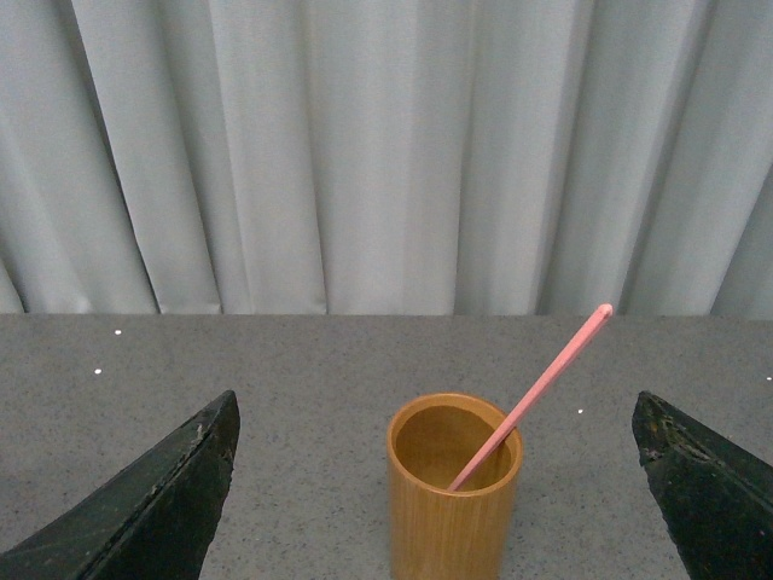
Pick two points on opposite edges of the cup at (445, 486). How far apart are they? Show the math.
Actual size: about 7.1 cm
Opposite edges: (389, 486), (515, 486)
Size in pixels = 515 - 389 = 126 px
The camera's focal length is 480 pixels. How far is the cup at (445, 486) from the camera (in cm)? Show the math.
Depth = focal length * actual size / size in pixels = 480 * 7.1 / 126 = 27.0 cm
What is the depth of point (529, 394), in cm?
28.0
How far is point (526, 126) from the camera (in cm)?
53.7
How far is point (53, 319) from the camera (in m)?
0.619
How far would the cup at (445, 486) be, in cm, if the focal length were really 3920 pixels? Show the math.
Depth = focal length * actual size / size in pixels = 3920 * 7.1 / 126 = 220.9 cm
